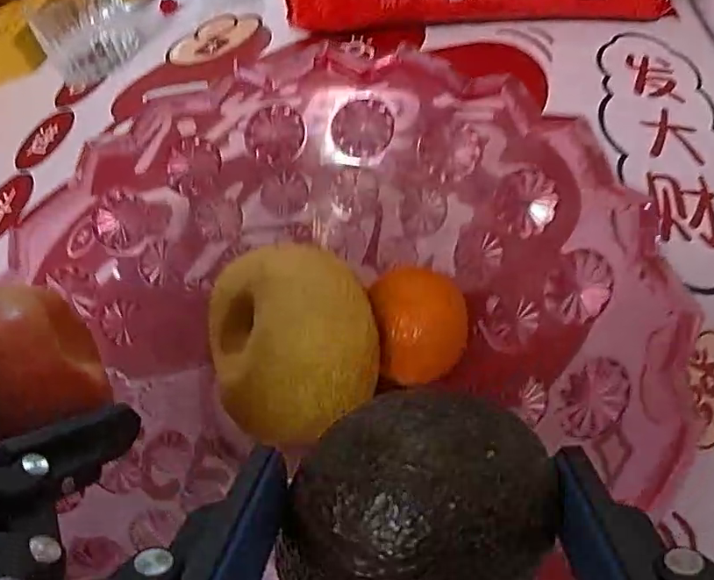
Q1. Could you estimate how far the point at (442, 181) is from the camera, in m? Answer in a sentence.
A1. From the viewpoint of this photo, the point at (442, 181) is 0.233 m away.

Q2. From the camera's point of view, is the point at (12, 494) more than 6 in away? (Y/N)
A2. N

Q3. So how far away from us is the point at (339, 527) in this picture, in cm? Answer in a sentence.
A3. In this image, the depth of the point at (339, 527) is roughly 9.7 cm.

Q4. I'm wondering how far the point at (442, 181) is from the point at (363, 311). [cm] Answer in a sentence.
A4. The point at (363, 311) and the point at (442, 181) sit about 8.7 cm from each other.

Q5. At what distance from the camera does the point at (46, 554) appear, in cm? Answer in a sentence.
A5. In camera coordinates, the point at (46, 554) has a depth of 8.7 cm.

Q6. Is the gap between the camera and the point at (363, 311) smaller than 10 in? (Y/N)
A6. Y

